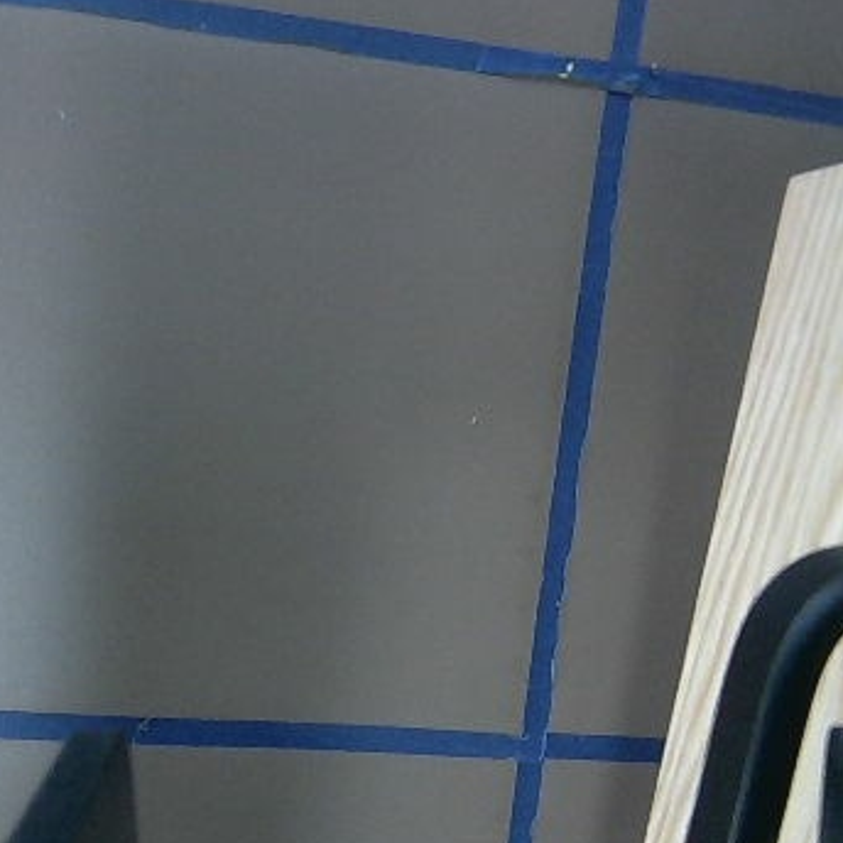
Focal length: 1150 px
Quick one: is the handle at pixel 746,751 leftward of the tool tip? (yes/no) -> No.
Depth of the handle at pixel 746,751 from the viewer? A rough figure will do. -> Its depth is about 6 inches.
